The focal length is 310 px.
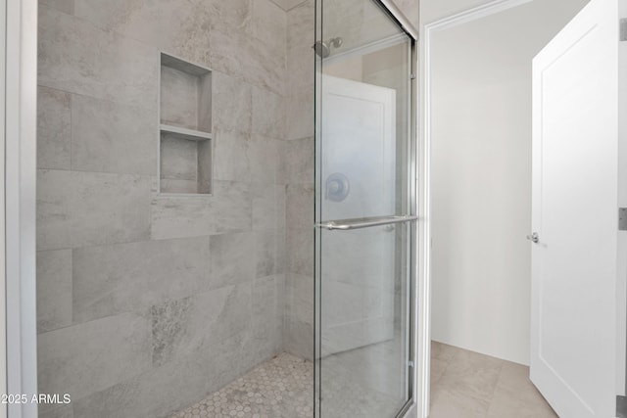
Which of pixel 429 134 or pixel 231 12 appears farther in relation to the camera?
pixel 231 12

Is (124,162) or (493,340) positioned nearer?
(124,162)

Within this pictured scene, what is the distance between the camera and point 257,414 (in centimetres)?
170

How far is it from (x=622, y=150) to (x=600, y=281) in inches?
22.5

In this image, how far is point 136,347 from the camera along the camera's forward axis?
1531 millimetres

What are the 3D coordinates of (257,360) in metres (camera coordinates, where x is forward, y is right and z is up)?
(2.17, -0.39, -1.06)

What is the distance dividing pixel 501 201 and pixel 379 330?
156 cm

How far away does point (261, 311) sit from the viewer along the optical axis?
2.21m

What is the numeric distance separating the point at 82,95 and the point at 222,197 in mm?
843

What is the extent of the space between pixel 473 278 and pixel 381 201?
5.01 feet

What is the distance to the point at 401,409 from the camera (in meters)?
1.61

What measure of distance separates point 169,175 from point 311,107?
1071 mm

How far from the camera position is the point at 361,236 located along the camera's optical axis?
4.32 feet

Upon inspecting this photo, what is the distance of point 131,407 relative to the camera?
1513 millimetres

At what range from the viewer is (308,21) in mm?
2279

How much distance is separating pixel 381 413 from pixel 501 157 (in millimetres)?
1955

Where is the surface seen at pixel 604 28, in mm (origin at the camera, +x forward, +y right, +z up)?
(1352, 1265, 782)

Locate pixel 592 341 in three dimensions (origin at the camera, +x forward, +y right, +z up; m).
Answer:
(1.42, 1.27, -0.60)

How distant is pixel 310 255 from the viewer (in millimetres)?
2260

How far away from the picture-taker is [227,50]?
1.94 meters

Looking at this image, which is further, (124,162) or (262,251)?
(262,251)

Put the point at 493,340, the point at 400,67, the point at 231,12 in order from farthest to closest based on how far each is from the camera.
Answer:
the point at 493,340, the point at 231,12, the point at 400,67

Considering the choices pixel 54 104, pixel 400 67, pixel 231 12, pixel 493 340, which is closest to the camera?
pixel 54 104
